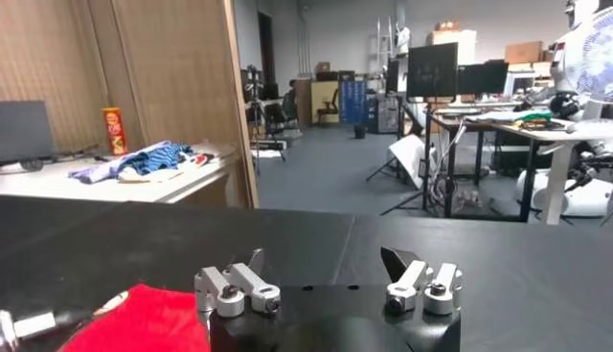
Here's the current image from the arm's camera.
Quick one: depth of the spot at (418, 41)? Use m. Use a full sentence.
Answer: Along the camera's viewing axis, the spot at (418, 41) is 6.75 meters out.
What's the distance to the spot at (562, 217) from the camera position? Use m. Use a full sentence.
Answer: From the lens, the spot at (562, 217) is about 2.28 meters away.
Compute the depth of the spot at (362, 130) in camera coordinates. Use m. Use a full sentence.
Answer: From the look of it, the spot at (362, 130) is 5.96 meters from the camera.
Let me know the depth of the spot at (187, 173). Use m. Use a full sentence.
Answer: The range from the camera to the spot at (187, 173) is 1.03 meters.
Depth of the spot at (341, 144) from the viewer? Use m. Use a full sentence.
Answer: The spot at (341, 144) appears at a camera distance of 5.34 meters.
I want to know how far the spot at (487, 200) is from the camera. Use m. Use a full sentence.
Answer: From the lens, the spot at (487, 200) is about 2.68 meters away.
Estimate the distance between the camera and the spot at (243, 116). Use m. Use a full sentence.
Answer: Along the camera's viewing axis, the spot at (243, 116) is 1.09 meters out.
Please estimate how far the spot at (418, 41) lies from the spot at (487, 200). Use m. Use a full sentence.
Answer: A string stretched from the spot at (418, 41) to the spot at (487, 200) would measure 5.22 meters.
